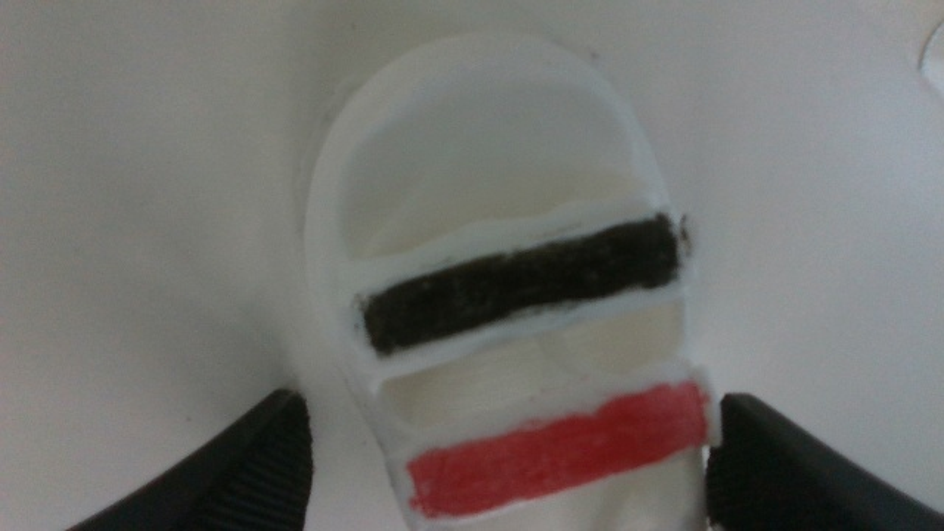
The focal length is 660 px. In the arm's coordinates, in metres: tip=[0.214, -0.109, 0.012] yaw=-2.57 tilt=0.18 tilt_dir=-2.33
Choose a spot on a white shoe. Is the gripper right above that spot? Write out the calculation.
White shoe: at (515, 280)
Where the gripper would land: (487, 408)
Gap right in the image ≈ -0.004 m
Gap up in the image ≈ 0.038 m
Image right, in the arm's axes = (cos(yaw), sin(yaw)) = (cos(-2.57), sin(-2.57)) = (-0.841, -0.541)
Image up, in the arm's axes = (-sin(yaw), cos(yaw)) = (0.541, -0.841)
Move = gap right × image right + gap up × image up = -0.004 × (-0.841, -0.541) + 0.038 × (0.541, -0.841) = (0.024, -0.030) m
New position = tip + move = (0.214, -0.109) + (0.024, -0.030) = (0.238, -0.139) m
Distance to move = √(0.024² + (-0.030)²) = 0.038 m
Lined up (within 0.02 m)? 0.038 ≥ 0.02, so no
